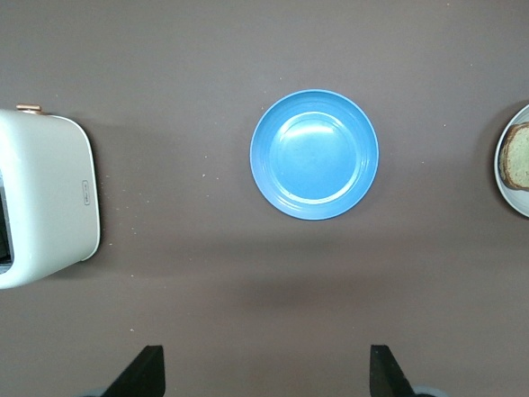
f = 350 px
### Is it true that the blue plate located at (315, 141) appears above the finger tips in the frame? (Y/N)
Y.

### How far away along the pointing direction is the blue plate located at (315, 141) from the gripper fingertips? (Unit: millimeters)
Only counting the approach direction, the blue plate located at (315, 141) is forward of the fingertip plane by 404 mm.

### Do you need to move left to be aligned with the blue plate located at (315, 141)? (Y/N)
N.

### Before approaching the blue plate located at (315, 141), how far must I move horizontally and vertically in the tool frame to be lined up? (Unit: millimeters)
To center the blue plate located at (315, 141) on the tool axis, the gripper moves 48 mm right and 151 mm up.

